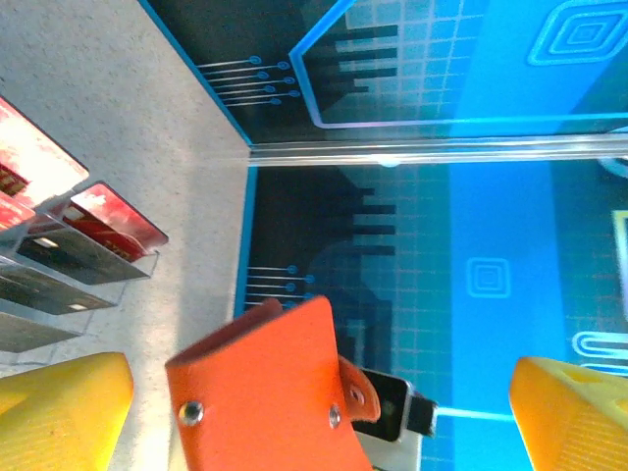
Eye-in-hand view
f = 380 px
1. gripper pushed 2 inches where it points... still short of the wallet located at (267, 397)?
nope
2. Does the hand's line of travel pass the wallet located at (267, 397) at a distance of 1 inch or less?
nope
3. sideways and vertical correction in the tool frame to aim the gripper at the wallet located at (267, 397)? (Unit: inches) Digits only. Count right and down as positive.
(-0.7, 1.4)
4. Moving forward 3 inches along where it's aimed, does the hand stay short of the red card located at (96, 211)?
yep
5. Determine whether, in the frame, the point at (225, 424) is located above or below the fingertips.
below
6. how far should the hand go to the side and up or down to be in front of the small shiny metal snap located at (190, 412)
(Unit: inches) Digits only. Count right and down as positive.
(-1.4, 0.8)
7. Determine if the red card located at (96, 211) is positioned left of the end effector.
yep
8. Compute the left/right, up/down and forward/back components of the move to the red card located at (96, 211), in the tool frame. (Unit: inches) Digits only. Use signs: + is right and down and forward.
(-5.7, 1.0, 6.2)
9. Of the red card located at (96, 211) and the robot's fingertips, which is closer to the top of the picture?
the red card located at (96, 211)
